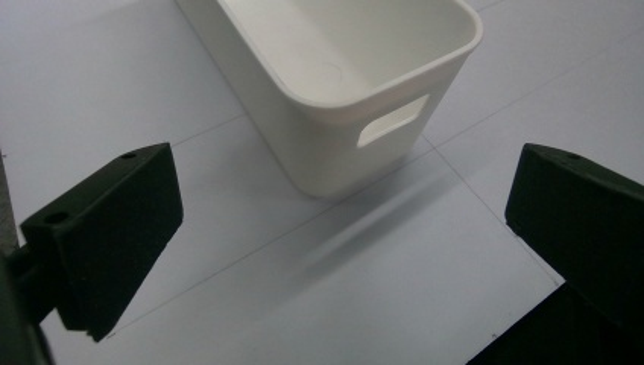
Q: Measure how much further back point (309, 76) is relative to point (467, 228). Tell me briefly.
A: 51 mm behind.
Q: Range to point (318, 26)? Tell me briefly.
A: 269 mm or so.
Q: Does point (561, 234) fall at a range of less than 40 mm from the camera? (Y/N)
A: N
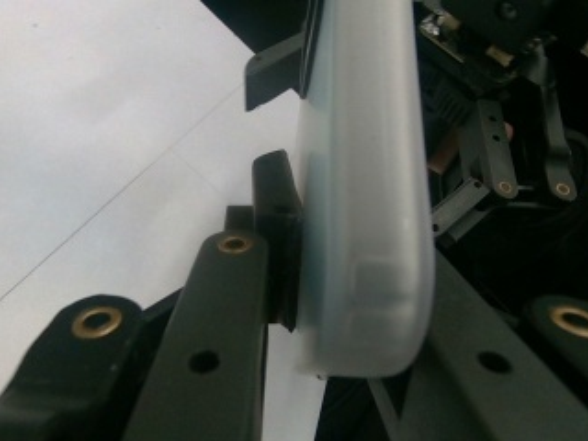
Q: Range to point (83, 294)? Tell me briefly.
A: 211 mm or so.
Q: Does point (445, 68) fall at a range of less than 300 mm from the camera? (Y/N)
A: Y
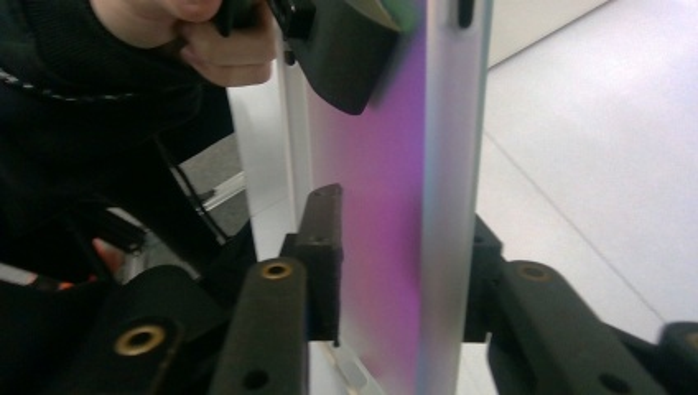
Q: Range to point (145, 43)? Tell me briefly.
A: 169 mm or so.
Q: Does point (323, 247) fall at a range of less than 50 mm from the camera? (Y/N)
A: N
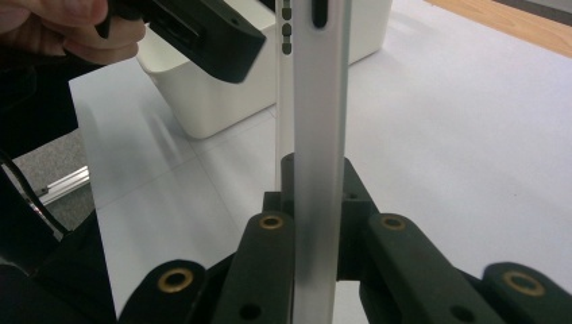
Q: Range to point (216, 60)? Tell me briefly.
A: 179 mm or so.
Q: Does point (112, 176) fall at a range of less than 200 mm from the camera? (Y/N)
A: N
